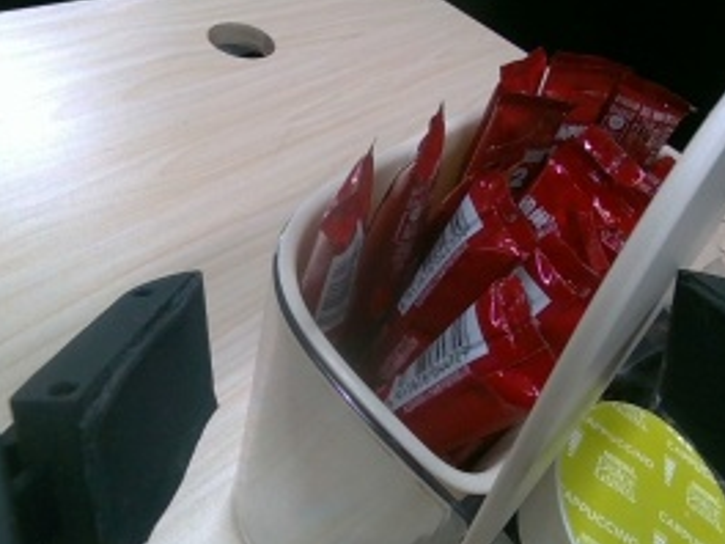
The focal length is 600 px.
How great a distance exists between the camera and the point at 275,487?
0.557 feet

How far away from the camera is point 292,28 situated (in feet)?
1.552

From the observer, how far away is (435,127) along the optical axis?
0.451ft

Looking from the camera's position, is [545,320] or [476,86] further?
[476,86]

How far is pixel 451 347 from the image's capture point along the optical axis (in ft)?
0.418

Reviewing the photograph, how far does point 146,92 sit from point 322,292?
0.989ft

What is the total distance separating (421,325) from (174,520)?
131mm

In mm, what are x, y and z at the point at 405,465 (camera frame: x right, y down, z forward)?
(8, 35, 108)

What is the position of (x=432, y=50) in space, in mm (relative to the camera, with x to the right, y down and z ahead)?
(61, -191, 511)

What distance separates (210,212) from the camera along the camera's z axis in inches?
12.55

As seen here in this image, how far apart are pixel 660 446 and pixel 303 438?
0.088 meters

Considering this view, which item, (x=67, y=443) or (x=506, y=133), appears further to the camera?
(x=506, y=133)

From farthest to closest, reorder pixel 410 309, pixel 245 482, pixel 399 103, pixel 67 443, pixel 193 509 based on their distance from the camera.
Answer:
pixel 399 103 → pixel 193 509 → pixel 245 482 → pixel 410 309 → pixel 67 443

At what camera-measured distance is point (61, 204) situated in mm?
297

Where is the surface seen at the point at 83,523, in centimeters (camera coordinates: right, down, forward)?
(-3.1, 2.8, 6.7)

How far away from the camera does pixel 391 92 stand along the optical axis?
17.66 inches

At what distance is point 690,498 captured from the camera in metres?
0.141

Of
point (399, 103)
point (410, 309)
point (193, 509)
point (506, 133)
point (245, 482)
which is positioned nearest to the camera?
point (410, 309)

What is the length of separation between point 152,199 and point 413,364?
0.218 meters

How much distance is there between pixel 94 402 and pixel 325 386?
0.181 ft

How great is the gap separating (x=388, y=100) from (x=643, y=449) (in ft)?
1.130

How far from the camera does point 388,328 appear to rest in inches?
6.19

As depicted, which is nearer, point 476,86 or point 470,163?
point 470,163
